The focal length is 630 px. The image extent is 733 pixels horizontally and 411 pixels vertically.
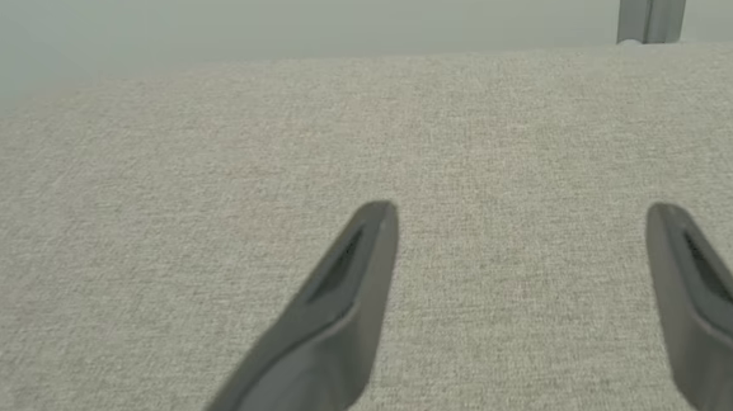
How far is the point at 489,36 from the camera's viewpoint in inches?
26.45

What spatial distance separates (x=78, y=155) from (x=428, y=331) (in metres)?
0.224

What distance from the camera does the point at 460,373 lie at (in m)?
0.196

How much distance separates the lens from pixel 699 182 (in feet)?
0.793

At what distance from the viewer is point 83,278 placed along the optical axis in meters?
0.266

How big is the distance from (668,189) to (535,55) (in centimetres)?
16.3

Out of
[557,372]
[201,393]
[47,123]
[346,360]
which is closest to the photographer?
[346,360]

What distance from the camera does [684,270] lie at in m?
0.081

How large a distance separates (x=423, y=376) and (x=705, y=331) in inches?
5.28

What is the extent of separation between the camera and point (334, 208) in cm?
27.1

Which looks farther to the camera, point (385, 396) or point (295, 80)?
point (295, 80)

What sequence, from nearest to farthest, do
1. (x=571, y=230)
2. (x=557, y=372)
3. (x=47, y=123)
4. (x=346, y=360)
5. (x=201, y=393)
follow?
1. (x=346, y=360)
2. (x=557, y=372)
3. (x=201, y=393)
4. (x=571, y=230)
5. (x=47, y=123)

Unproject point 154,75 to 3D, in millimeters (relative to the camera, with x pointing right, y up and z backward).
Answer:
(-134, 86, -439)

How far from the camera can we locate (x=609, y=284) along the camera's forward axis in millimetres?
210

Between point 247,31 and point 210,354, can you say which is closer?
point 210,354

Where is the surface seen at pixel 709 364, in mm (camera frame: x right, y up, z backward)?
(43, -21, -72)

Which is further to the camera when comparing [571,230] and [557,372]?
[571,230]

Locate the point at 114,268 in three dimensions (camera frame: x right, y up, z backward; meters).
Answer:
(-0.095, -0.024, -0.267)

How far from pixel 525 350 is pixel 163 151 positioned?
216 millimetres

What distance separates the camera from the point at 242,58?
72.6 cm

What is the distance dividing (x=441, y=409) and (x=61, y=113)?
0.311 m

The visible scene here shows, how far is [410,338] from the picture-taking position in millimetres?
210

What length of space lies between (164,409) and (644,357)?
0.151m
